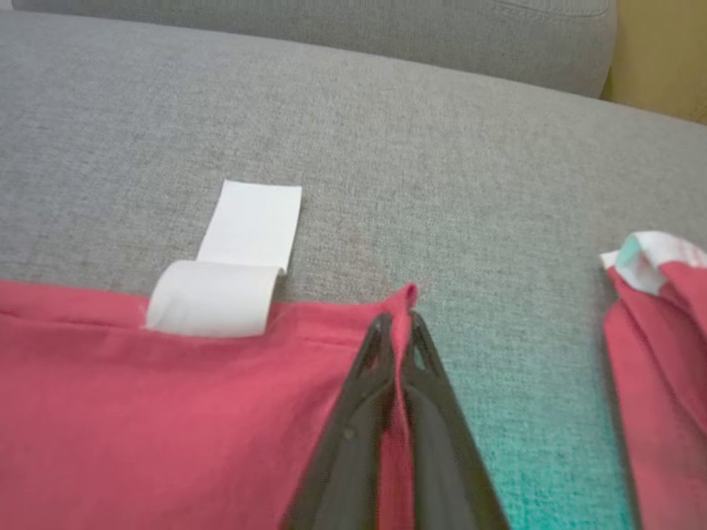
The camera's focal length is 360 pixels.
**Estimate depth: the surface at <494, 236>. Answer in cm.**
The camera is 12 centimeters from the surface at <494, 236>.

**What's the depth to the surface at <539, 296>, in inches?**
The surface at <539, 296> sits about 4 inches away.

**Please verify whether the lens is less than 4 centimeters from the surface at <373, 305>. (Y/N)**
N

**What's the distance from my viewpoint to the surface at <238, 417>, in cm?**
Depth: 8 centimeters.

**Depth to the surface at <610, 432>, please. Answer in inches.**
Depth: 4 inches.

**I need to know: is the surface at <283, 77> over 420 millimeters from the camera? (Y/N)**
N

